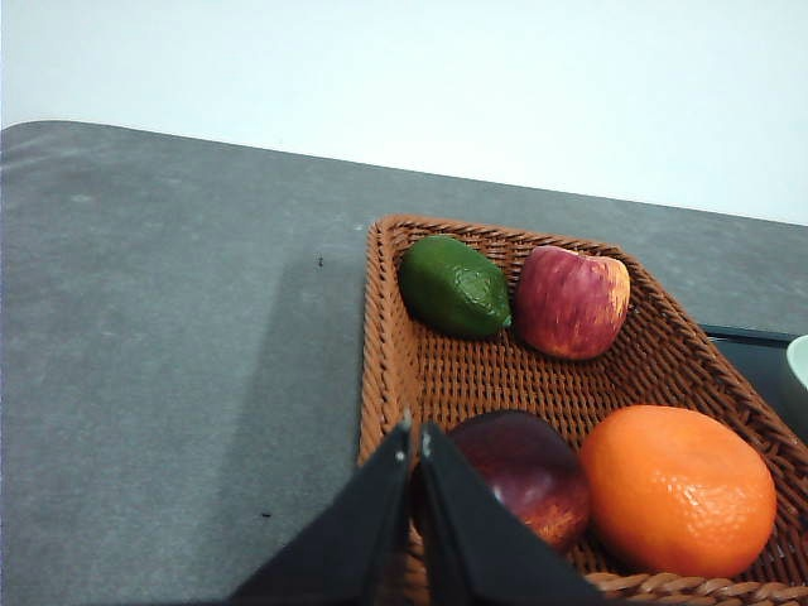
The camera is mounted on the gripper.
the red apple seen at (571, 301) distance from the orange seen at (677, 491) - 14.7 cm
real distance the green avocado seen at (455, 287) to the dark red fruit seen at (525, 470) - 16.5 cm
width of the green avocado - 5.7 cm
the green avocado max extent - 8.3 cm
